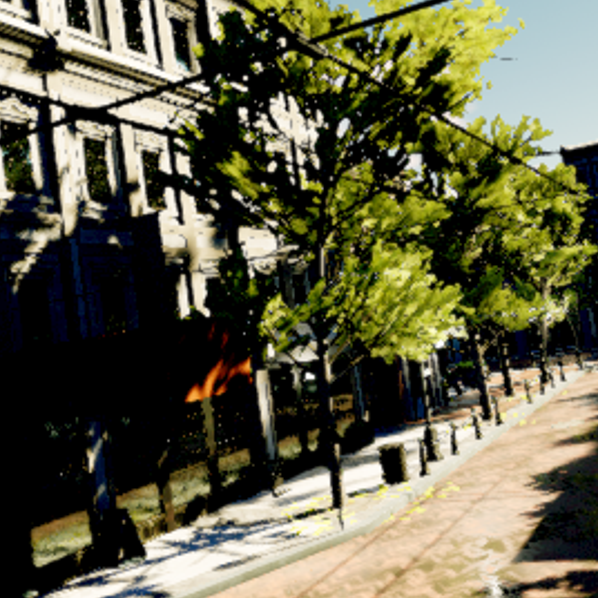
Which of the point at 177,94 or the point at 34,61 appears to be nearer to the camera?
the point at 34,61

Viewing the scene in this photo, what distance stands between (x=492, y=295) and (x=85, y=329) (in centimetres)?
1263

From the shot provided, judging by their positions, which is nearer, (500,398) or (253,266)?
(253,266)

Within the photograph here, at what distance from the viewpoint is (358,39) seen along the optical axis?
13.7m

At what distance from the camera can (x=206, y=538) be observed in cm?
1524

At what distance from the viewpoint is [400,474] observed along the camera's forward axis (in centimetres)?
1644

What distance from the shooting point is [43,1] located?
51.2ft

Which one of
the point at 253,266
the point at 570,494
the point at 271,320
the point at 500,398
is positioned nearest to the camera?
the point at 570,494

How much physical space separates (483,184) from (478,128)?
3698 millimetres

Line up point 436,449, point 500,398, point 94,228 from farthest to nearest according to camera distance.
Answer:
point 500,398, point 436,449, point 94,228

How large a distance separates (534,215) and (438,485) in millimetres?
15472

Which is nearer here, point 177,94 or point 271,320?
point 271,320

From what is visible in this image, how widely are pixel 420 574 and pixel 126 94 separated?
1215 centimetres

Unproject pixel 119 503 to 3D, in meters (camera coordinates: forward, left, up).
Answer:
(15.60, 3.37, -4.04)

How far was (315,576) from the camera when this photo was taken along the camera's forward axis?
11.8 meters

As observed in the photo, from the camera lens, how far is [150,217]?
1603 cm

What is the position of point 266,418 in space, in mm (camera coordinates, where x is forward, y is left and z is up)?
(19173, 660, -3041)

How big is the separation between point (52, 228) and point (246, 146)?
22.7ft

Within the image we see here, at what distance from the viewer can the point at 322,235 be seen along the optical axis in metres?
15.7

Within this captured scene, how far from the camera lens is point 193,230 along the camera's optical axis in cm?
1828

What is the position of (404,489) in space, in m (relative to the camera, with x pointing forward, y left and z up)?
(15.84, -2.42, -4.20)

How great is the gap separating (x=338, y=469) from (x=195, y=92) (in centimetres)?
1004

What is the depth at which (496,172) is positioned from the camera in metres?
22.1
